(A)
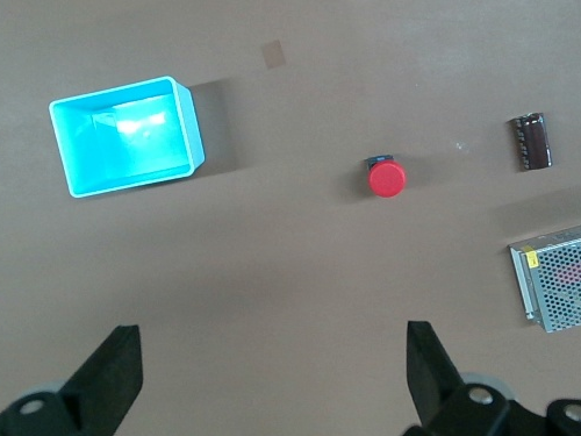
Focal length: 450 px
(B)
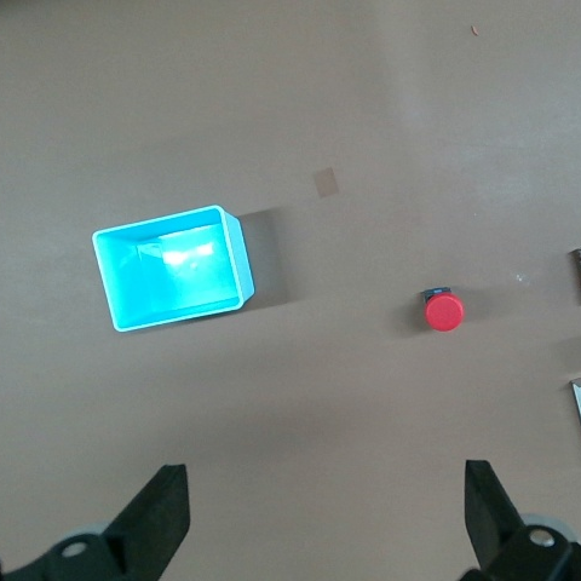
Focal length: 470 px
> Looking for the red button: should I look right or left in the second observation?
Right
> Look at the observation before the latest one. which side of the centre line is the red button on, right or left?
Right
